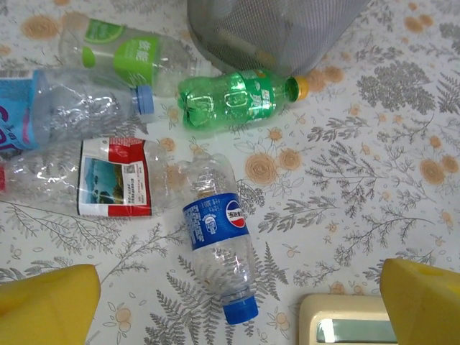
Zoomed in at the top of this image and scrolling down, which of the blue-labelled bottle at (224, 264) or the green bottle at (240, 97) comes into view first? The green bottle
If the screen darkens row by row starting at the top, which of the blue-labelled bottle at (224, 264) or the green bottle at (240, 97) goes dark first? The green bottle
